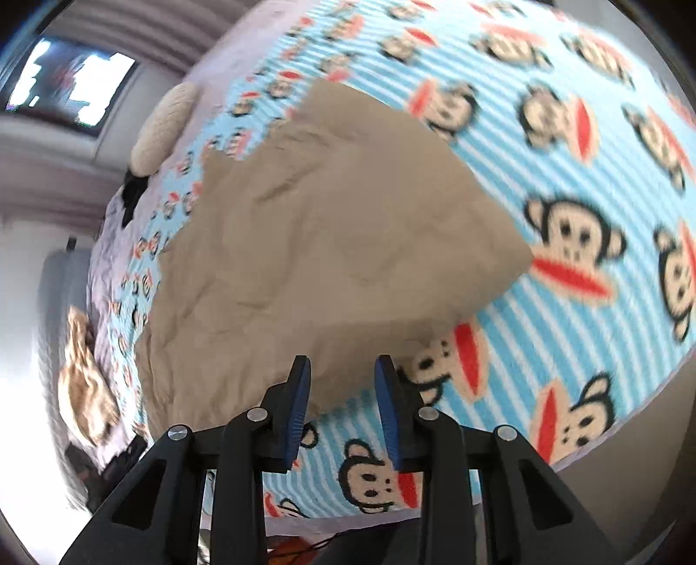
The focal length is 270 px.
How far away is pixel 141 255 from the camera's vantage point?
588 mm

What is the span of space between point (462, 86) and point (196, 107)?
30.94 inches

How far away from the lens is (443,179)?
5.97 inches

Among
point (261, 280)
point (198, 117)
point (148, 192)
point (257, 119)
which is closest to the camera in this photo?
point (261, 280)

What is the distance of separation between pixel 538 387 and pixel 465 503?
12.7 centimetres

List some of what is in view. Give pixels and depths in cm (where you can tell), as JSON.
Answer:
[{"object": "blanket", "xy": [587, 173]}, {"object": "jacket", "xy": [326, 243], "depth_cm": 19.3}]

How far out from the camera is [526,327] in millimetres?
135

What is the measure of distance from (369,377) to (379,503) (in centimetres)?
11.0

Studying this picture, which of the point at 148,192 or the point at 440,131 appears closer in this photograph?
the point at 440,131

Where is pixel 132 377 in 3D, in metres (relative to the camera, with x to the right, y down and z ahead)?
(-0.635, 0.244, 0.606)

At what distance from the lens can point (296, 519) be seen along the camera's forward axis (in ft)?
0.653

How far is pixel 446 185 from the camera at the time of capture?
0.495 feet

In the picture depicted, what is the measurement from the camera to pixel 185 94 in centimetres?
54.2

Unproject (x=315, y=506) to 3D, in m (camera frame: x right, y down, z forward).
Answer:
(-0.024, 0.193, 0.191)

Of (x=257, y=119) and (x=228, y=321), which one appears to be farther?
(x=257, y=119)

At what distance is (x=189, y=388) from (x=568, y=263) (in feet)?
1.124

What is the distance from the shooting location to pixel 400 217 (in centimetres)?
16.3

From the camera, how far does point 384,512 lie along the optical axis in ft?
0.518
